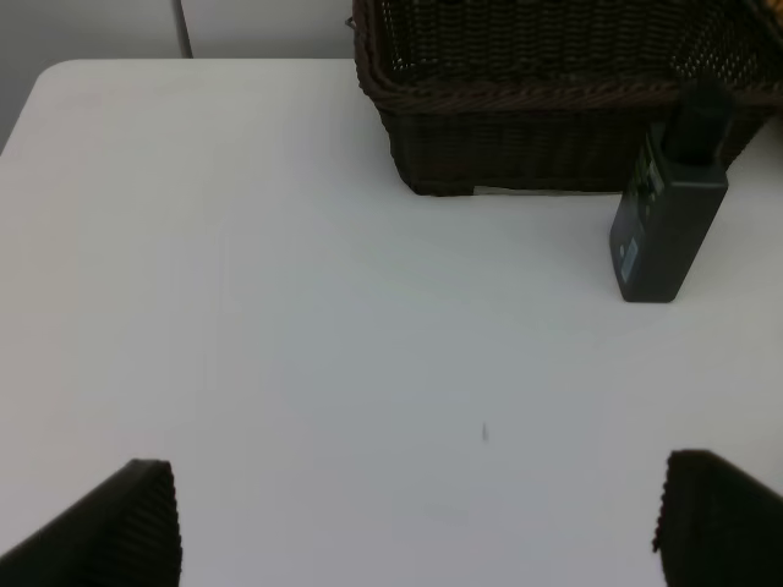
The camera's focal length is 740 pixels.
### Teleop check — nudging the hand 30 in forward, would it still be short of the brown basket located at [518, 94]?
nope

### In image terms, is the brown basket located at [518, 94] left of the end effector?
nope

